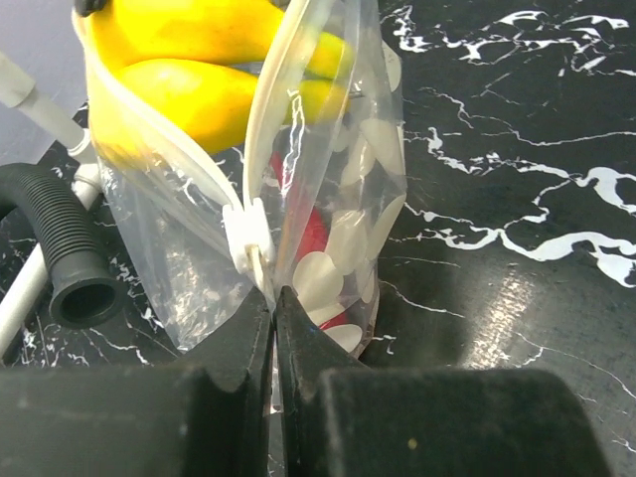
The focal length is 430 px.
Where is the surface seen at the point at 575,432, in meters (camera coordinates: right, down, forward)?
(0.018, 0.014, 0.032)

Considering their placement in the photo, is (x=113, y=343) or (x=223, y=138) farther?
(x=113, y=343)

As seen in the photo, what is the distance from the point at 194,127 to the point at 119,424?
4.46 inches

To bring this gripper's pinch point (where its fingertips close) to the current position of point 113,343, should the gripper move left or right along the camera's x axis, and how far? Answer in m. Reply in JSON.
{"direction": "left", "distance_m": 0.151}

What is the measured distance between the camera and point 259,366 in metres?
0.082

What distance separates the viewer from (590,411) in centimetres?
19.8

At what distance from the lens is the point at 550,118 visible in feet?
0.897

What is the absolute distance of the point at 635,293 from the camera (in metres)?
0.213

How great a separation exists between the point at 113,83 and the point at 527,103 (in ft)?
0.832

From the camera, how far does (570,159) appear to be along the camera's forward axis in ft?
0.842

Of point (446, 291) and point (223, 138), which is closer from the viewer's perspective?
point (223, 138)

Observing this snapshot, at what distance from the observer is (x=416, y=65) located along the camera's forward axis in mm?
341

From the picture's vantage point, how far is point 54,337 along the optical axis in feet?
1.212

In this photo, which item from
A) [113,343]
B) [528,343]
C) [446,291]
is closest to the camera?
[528,343]

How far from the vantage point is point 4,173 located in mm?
404

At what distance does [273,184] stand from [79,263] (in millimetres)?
236

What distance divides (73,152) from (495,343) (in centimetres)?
41.0

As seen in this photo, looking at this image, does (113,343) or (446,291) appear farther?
(113,343)

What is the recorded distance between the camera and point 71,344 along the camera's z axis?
1.169 feet

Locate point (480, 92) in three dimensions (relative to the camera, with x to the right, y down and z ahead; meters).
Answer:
(0.111, -0.100, 0.304)

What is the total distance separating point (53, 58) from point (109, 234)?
0.303 meters

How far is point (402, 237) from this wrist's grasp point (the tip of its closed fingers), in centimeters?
14.6

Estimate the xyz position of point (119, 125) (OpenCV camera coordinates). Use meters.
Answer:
(-0.064, -0.036, 0.133)

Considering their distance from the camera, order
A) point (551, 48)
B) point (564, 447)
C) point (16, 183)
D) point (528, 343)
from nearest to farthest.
point (564, 447), point (528, 343), point (551, 48), point (16, 183)

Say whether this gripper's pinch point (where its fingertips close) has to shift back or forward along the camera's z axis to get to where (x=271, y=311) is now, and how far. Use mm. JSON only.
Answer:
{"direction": "back", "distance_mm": 27}

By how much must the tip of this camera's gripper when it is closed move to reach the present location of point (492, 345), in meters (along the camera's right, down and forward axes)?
(0.104, 0.036, 0.078)
